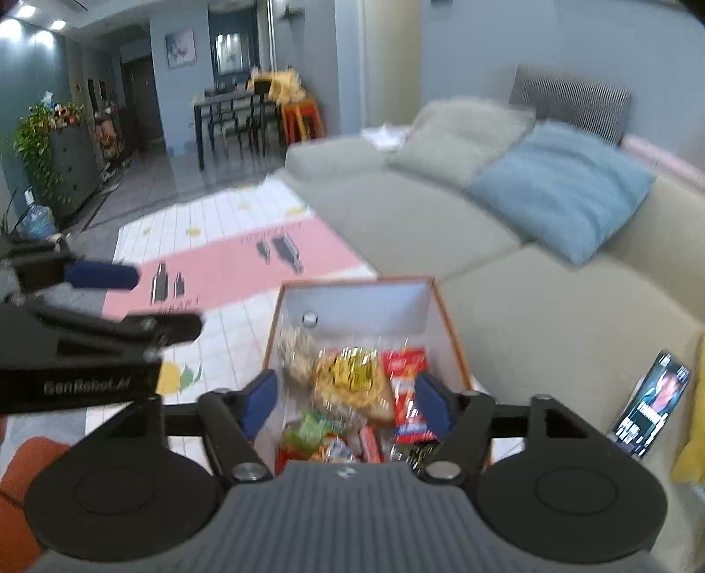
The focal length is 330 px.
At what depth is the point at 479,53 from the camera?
3.712 ft

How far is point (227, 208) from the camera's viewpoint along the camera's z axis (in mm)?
998

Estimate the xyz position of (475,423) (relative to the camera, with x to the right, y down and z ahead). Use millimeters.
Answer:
(32, 32, 75)

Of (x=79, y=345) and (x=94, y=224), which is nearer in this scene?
(x=79, y=345)

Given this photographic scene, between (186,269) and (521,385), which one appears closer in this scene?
(521,385)

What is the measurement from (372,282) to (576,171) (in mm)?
683

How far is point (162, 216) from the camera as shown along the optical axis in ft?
3.295

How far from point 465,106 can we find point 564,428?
1.289 m

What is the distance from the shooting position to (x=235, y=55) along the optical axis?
3738 millimetres

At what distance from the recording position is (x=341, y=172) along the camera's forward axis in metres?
1.217

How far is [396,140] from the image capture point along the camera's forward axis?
4.388ft

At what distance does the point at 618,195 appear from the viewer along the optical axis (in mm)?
609

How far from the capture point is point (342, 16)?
6.439ft

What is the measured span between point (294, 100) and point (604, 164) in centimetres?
269.2

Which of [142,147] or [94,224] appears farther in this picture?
[142,147]

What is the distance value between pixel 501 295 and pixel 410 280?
0.810ft

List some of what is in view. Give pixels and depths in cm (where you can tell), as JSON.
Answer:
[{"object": "red packet", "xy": [403, 366], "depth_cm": 42.8}, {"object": "green pack", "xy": [309, 430], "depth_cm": 32.8}, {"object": "phone", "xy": [652, 410]}, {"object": "pale bag", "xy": [295, 353], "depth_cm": 41.5}, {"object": "beige sofa", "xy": [507, 282], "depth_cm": 61.8}, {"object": "yellow packet", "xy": [353, 375], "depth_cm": 39.5}]

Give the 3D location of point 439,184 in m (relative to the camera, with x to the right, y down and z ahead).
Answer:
(0.306, -0.377, 1.029)
